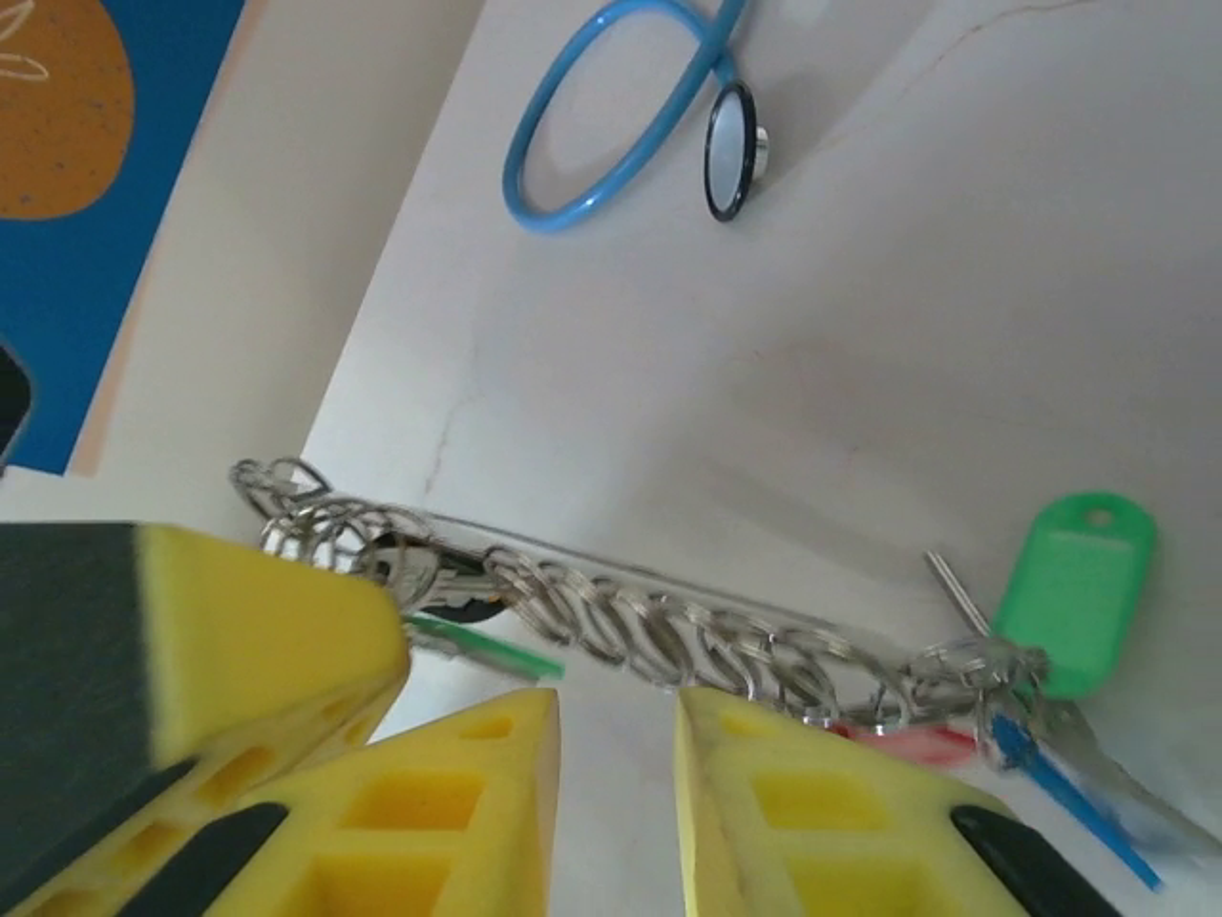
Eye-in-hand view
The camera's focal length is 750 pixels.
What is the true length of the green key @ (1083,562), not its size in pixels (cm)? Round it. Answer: Approximately 4 centimeters.
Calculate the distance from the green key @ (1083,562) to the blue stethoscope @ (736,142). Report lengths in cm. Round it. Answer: Approximately 17 centimeters.
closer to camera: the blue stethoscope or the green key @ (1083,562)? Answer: The green key.
